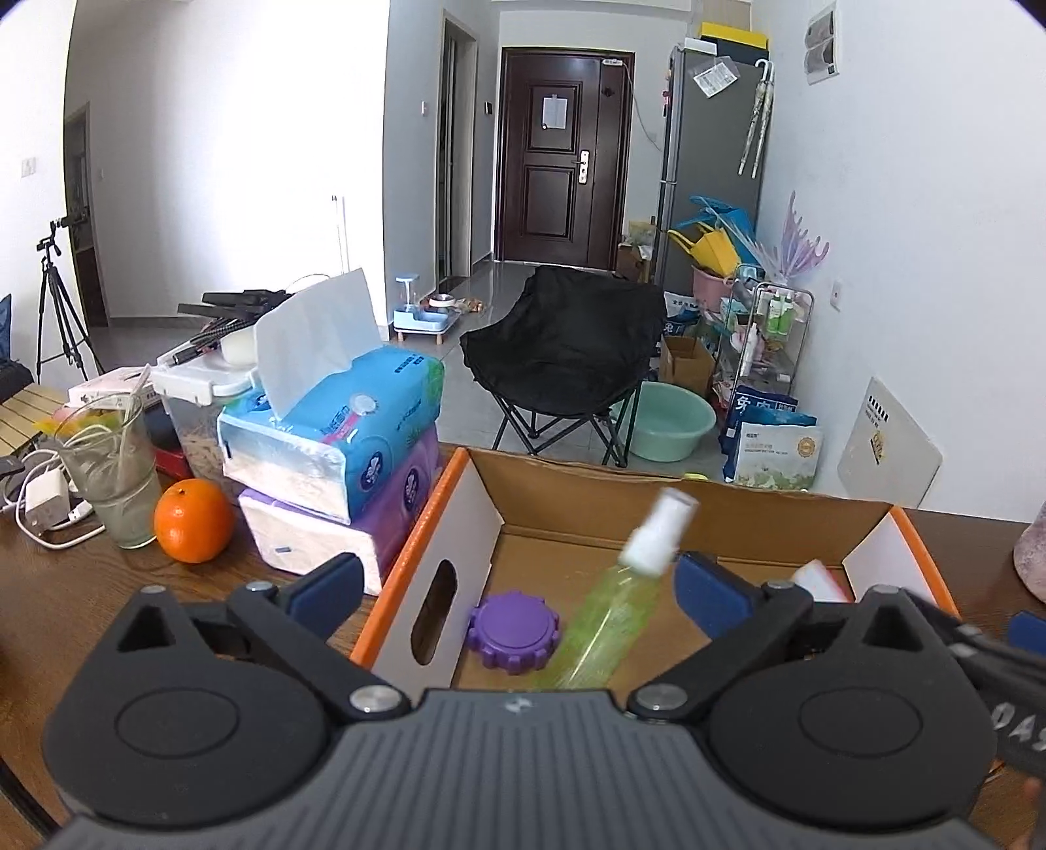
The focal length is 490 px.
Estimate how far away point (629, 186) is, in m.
3.879
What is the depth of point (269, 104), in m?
1.993
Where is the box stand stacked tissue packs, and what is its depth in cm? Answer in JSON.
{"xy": [334, 458], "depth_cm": 24.4}
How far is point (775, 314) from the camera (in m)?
1.524
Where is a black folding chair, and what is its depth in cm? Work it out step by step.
Pixel: (563, 350)
Endpoints: (460, 347), (646, 376)
Apparent span = √((646 - 460)² + (376 - 347)²) = 188 px
Real span ≈ 54.0 cm
Depth = focal length · real span / apparent span = 490 · 54.0 / 188 = 140.7 cm
